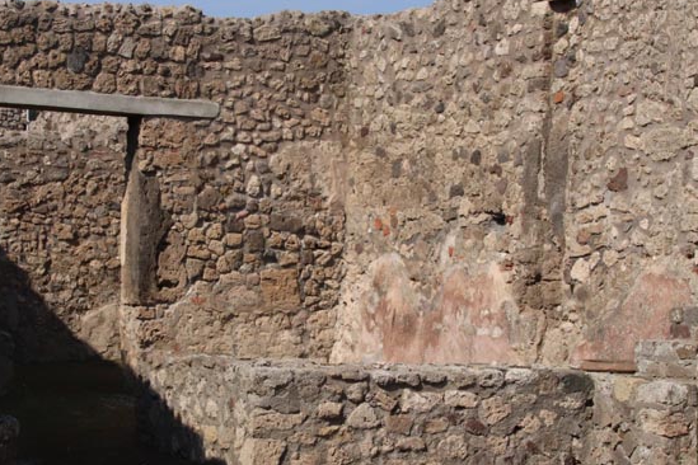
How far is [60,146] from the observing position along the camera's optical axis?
43.6ft

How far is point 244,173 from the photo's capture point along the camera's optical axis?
1198cm

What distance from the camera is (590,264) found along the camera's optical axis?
893 cm

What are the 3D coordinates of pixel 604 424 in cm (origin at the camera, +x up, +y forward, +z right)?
(-106, 754, 141)

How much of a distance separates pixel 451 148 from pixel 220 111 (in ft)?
7.37

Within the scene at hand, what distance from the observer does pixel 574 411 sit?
24.9ft

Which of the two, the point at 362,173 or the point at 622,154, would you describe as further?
the point at 362,173

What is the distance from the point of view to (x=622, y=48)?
881 cm

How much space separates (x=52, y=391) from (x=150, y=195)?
6.13ft

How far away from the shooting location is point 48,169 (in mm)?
13206

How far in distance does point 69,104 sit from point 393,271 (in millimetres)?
3057

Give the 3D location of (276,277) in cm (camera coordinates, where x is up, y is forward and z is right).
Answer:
(-40, 1210, -65)

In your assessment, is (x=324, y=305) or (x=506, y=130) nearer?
(x=506, y=130)

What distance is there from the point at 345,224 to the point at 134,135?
2114 millimetres

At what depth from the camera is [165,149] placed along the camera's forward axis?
11.7 meters

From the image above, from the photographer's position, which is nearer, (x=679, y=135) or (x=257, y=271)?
(x=679, y=135)

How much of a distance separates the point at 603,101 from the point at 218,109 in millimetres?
4034

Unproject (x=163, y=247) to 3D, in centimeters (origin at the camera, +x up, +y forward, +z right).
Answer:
(-13, 1166, -161)

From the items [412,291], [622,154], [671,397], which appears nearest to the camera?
[671,397]

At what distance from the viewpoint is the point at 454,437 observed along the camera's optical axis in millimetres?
7340

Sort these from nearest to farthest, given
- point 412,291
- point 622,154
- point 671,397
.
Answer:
point 671,397
point 622,154
point 412,291

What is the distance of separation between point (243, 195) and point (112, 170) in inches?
81.0

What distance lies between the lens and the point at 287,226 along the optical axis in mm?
12154
